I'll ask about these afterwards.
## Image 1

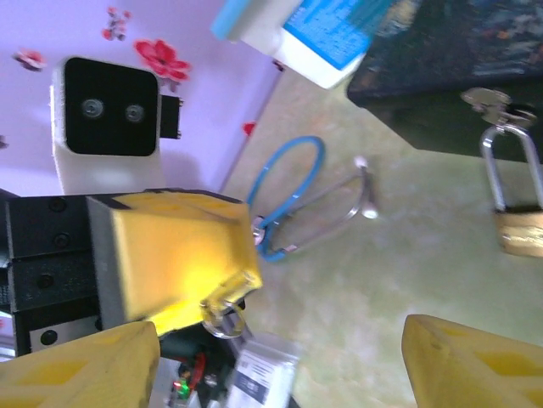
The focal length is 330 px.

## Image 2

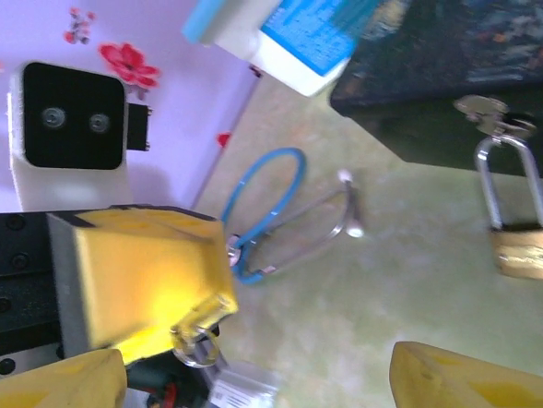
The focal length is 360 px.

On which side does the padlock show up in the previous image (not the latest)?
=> right
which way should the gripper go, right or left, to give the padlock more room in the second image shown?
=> left
